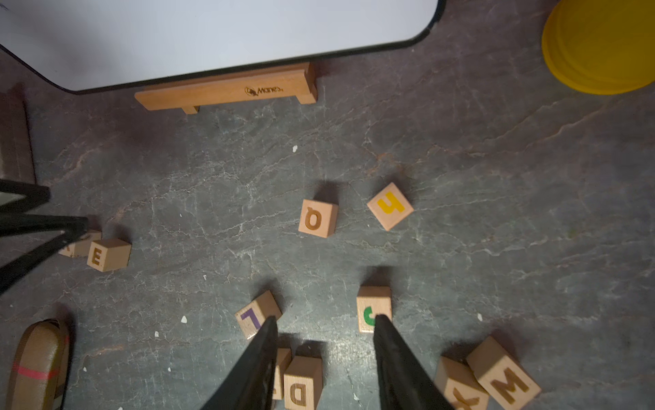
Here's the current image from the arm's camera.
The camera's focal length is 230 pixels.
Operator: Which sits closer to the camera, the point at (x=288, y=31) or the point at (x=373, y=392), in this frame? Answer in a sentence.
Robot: The point at (x=288, y=31) is closest.
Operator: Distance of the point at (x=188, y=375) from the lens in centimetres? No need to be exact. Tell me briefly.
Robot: 28 centimeters, roughly.
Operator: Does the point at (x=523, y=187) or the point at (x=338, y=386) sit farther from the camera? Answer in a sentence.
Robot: I'd go with the point at (x=338, y=386).
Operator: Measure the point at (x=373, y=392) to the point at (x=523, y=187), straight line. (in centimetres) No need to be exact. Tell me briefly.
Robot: About 23 centimeters.
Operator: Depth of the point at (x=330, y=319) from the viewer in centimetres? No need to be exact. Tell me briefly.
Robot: About 24 centimeters.
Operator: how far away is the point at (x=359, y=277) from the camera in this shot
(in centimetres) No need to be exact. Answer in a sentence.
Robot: It's 23 centimeters away.
